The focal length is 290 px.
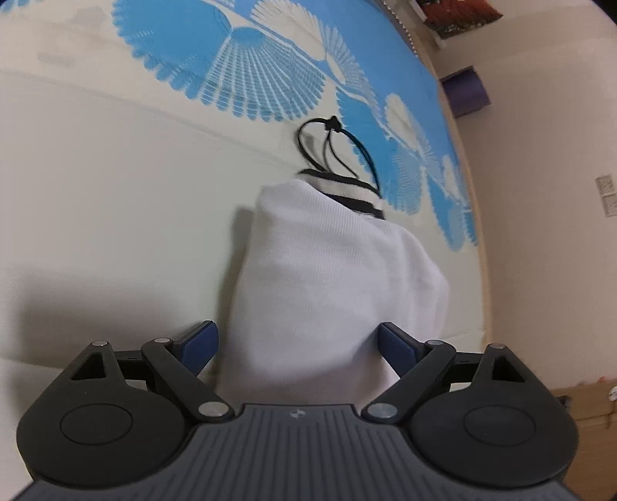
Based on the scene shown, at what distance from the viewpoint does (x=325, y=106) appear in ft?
1.016

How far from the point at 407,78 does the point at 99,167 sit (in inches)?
31.29

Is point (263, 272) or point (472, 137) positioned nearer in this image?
point (263, 272)

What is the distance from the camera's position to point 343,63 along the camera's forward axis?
0.379 metres

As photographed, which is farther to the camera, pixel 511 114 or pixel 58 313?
pixel 511 114

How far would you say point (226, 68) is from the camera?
212mm

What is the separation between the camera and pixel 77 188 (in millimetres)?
119

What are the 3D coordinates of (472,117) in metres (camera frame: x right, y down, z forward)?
(0.848, -0.685, 1.106)

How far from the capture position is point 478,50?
0.950 m

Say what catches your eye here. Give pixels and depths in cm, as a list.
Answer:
- small folded garment (332, 278): 14.1 cm
- purple box (465, 91): 100.4 cm

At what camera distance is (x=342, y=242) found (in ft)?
0.480

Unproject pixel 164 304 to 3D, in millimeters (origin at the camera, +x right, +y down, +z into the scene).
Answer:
(-77, 27, 147)

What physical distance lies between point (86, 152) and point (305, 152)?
0.193 metres

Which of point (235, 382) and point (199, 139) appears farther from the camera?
point (199, 139)

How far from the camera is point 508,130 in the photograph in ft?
3.202

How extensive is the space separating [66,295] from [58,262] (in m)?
0.018

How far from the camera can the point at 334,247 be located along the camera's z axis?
0.477ft

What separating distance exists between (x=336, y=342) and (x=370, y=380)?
0.032 meters
